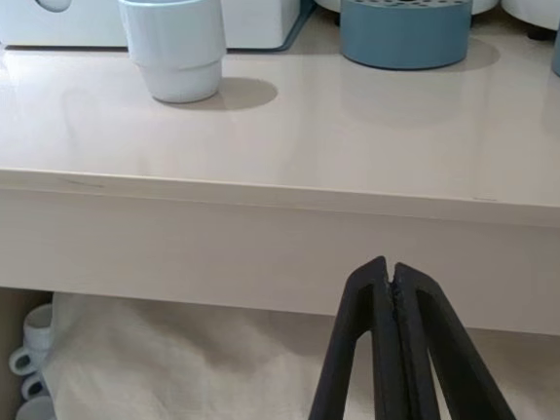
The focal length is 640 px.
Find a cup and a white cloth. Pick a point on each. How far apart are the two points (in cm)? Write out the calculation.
Cup: pixel (172, 11), depth ≈ 46.5 cm
White cloth: pixel (181, 381), depth ≈ 73.9 cm
Difference in the image plane ≈ 30.9 cm
Depth difference = 73.9 − 46.5 = 27.4 cm
Total distance = √(difference in the image plane² + depth difference²) = √(30.9² + 27.4²) = 41.3 cm
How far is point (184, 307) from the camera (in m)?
0.770
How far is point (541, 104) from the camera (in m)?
0.506
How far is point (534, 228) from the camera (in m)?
0.391
